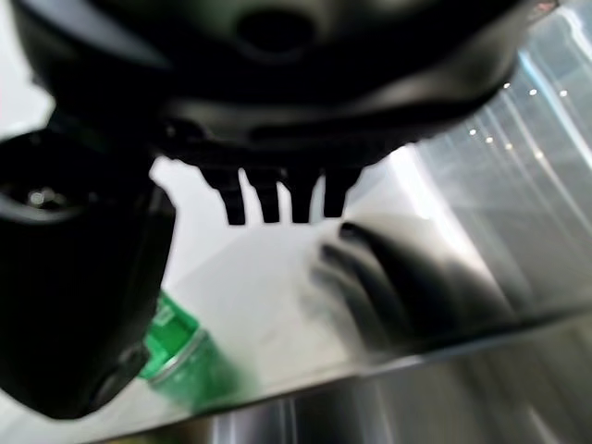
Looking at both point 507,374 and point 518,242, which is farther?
point 518,242

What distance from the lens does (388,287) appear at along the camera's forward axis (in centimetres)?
13.7

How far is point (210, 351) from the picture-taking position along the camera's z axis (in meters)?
0.134

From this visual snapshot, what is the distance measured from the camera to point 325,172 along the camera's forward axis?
83 millimetres

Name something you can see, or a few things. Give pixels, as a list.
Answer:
- can (180,355)

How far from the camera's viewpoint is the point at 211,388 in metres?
0.107

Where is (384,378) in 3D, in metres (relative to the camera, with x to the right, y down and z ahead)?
(0.034, 0.056, 0.106)

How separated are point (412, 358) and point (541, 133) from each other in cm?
17.3

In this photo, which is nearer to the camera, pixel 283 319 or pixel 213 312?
pixel 283 319

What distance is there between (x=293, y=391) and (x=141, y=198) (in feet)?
0.329

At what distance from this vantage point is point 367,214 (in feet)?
0.615

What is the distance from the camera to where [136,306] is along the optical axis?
71 mm

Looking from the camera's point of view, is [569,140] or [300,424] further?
[569,140]

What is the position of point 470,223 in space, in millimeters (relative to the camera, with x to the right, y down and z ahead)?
(95, -4, 151)

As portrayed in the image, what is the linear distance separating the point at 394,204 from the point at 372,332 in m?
0.091

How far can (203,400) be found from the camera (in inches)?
5.22

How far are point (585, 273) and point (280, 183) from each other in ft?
0.473

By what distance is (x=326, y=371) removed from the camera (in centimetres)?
11.6
